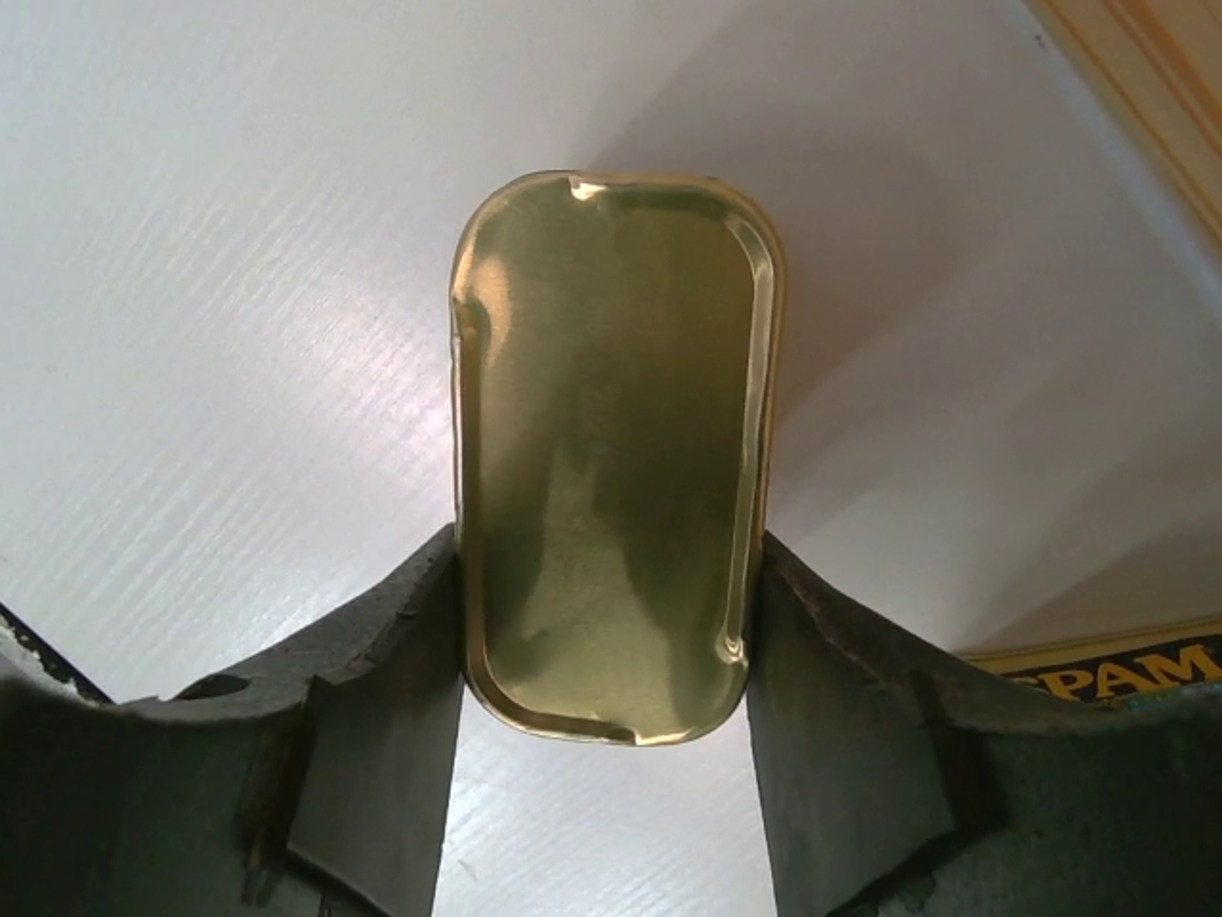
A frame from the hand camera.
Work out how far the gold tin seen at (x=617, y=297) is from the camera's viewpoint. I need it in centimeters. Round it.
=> It's about 11 cm away.
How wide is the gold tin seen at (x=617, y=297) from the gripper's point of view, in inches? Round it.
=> About 2 in.
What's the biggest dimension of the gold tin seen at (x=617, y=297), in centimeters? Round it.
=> Somewhere around 9 cm.
